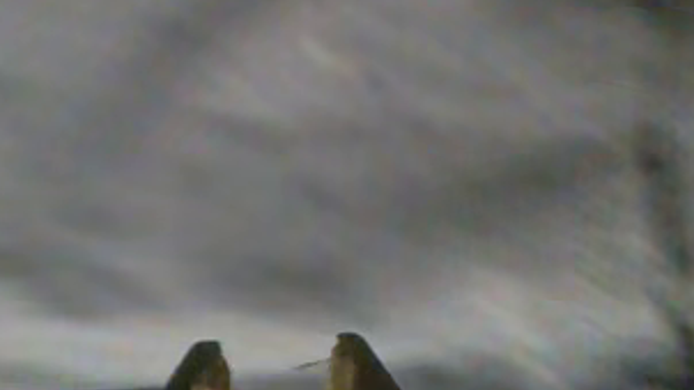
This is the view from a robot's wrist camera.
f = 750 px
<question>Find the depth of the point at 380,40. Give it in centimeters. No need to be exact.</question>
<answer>about 18 cm</answer>
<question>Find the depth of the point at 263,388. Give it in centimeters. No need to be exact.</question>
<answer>about 22 cm</answer>
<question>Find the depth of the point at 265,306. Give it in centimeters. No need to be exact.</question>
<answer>about 21 cm</answer>
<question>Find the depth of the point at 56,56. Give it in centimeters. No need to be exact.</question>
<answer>about 21 cm</answer>
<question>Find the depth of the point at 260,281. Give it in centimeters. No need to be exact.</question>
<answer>about 21 cm</answer>
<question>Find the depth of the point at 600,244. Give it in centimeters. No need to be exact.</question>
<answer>about 18 cm</answer>
